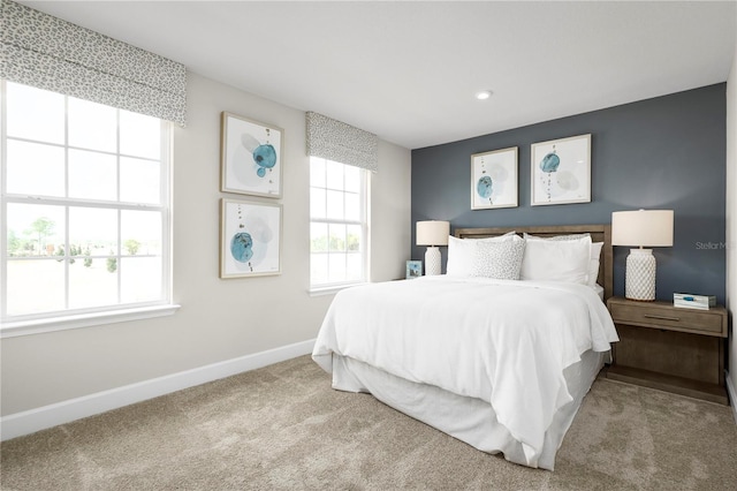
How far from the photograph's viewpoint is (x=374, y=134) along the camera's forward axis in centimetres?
446

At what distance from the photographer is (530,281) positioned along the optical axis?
3176mm

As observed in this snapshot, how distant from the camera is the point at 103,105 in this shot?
2480 millimetres

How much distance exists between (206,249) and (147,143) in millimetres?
909

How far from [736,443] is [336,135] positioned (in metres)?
3.89

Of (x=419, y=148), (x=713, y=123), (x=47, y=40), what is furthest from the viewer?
(x=419, y=148)

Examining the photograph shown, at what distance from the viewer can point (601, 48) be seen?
246 cm

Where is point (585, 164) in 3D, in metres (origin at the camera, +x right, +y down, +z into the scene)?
(2.20, -0.82, 3.64)

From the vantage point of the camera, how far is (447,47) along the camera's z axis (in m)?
2.47

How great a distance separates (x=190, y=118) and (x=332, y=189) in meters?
1.66

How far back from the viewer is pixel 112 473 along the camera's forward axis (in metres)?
1.77

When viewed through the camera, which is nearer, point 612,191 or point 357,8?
point 357,8

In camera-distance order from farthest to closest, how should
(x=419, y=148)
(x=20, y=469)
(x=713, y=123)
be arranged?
(x=419, y=148) > (x=713, y=123) > (x=20, y=469)

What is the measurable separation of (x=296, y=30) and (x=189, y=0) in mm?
611

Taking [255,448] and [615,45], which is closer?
[255,448]

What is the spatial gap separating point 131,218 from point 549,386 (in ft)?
9.52

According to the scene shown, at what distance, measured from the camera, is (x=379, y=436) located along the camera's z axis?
2105mm

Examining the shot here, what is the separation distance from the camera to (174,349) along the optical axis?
110 inches

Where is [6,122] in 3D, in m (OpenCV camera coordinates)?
(-2.16, -0.73, 2.14)

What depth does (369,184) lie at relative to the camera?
4.53m

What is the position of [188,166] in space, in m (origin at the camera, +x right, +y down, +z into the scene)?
(-1.44, -0.63, 2.87)

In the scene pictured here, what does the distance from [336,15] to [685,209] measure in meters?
3.28

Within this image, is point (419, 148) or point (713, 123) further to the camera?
point (419, 148)
